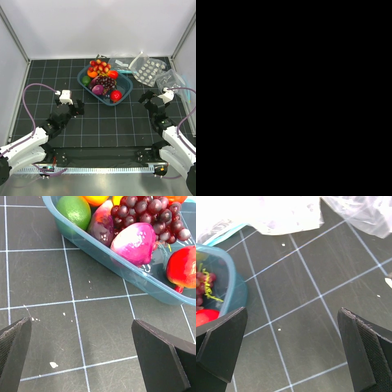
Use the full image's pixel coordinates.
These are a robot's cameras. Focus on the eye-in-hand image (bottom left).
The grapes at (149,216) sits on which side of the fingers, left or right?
right
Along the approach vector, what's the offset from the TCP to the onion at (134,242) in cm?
15.0 centimeters
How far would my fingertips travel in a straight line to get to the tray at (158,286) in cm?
15.9 centimeters
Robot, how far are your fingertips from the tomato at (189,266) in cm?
24.6 centimeters
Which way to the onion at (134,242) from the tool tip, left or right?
right
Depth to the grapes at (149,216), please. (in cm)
28.1 centimeters
